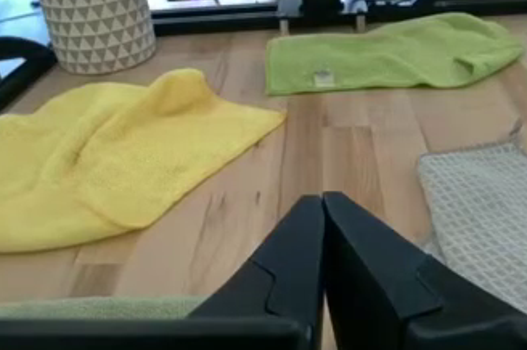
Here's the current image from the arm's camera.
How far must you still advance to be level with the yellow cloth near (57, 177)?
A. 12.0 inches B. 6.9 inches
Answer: A
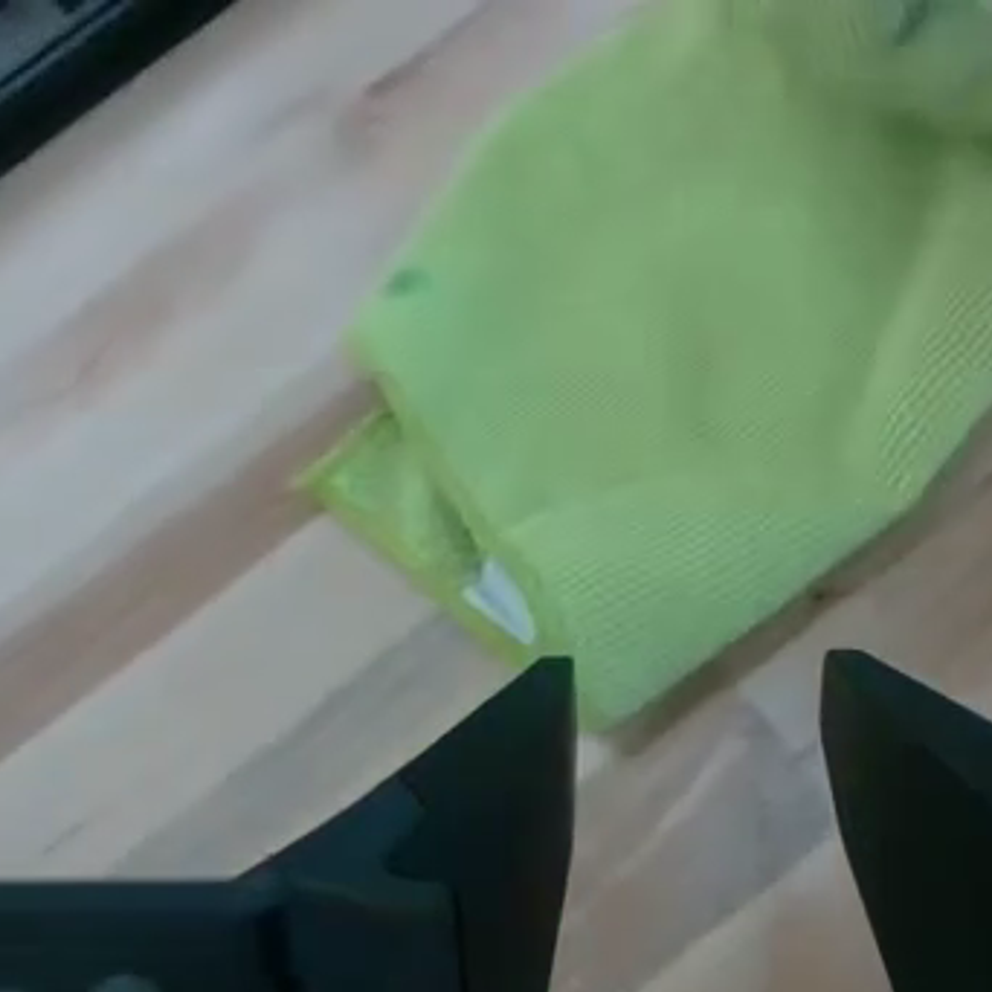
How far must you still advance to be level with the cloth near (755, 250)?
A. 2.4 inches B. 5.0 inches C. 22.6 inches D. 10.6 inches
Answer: B
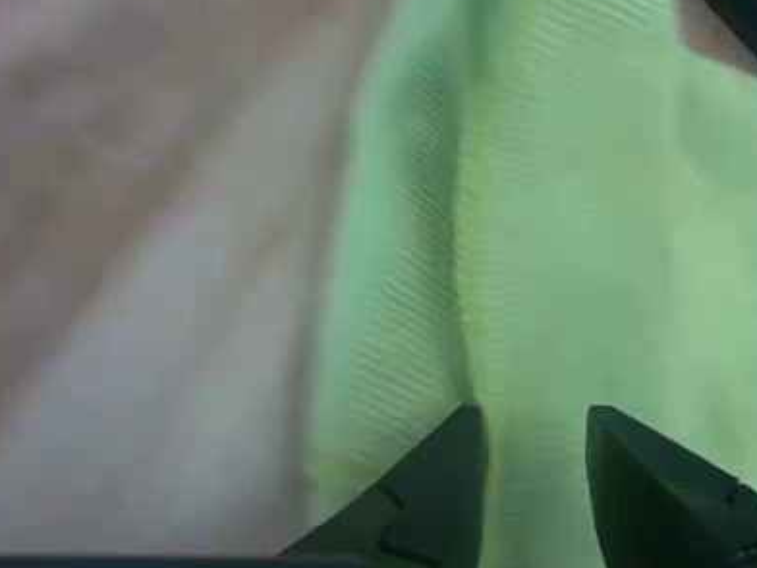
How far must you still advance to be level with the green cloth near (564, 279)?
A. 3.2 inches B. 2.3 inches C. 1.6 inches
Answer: C
